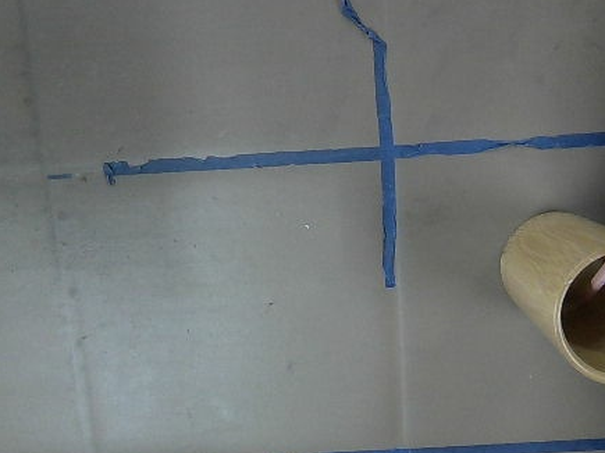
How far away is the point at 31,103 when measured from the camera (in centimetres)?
48.2

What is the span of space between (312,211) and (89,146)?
0.550 feet

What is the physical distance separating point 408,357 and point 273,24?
26.5cm

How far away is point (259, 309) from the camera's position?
0.492m

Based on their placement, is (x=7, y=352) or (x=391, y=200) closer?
(x=391, y=200)

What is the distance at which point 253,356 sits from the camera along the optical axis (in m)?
0.499

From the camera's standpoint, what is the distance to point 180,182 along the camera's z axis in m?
0.481

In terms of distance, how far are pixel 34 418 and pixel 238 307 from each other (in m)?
0.188

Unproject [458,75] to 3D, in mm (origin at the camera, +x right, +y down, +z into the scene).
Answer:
(110, -107, 450)

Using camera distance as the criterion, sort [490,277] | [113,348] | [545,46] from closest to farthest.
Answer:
[545,46] < [490,277] < [113,348]

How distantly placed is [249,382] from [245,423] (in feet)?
0.112

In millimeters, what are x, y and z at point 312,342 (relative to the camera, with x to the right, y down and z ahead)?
(8, 89, 493)

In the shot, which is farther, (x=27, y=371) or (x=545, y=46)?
(x=27, y=371)

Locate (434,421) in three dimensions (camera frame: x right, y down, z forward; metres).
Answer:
(0.103, 0.153, 0.495)

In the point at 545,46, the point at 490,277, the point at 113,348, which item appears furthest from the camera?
the point at 113,348

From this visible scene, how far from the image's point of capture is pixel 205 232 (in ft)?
1.594

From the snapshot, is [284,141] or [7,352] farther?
[7,352]

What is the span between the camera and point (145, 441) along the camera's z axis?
1.704 ft

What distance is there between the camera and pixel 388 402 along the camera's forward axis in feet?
1.626

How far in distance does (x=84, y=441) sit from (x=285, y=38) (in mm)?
350

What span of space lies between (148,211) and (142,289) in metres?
0.060

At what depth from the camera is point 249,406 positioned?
0.506 meters

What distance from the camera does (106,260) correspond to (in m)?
0.497
